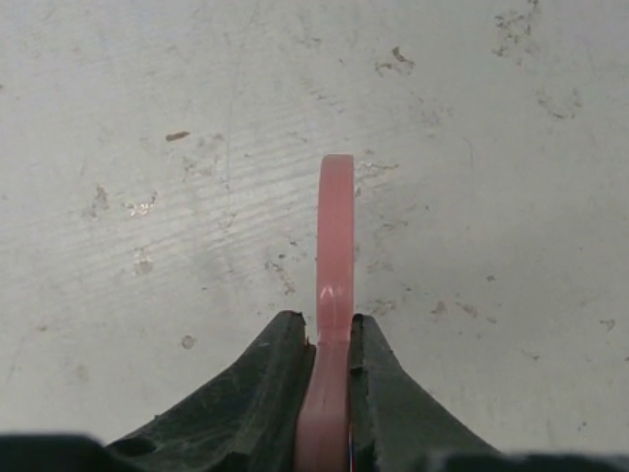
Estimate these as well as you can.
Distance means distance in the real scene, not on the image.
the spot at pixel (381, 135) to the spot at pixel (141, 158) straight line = 5.1 in.
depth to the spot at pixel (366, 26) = 13.9 in.
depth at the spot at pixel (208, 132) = 13.9 in.
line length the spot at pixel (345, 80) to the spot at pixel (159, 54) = 3.9 in.
